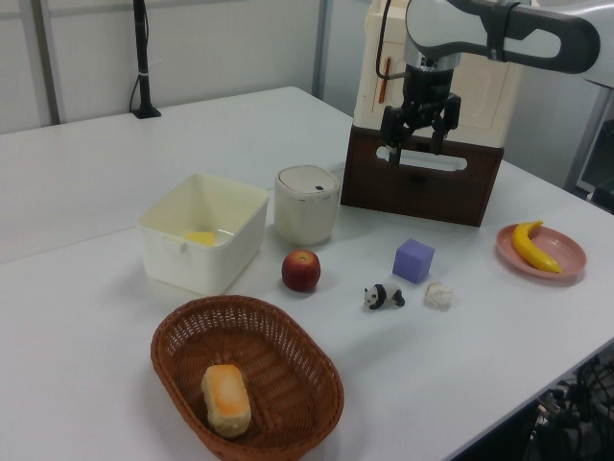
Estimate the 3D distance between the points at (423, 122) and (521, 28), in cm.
31.7
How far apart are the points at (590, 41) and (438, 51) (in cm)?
18.9
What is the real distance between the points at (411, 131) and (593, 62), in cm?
35.4
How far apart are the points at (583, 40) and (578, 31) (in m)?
0.012
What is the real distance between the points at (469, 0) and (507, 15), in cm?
5.7
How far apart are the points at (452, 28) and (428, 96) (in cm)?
20.2
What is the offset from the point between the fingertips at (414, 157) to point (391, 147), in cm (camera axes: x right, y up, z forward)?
-4.6, 1.2, -4.2
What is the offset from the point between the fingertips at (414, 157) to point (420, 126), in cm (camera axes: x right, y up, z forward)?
0.0, 4.6, -5.0
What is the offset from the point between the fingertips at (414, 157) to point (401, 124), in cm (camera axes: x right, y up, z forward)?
-3.0, 5.0, -4.3
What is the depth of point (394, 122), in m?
0.931
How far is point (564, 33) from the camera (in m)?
0.624
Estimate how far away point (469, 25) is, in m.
0.697
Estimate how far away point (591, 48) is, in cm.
61.5
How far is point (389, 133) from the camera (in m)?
0.940
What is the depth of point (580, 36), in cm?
61.6
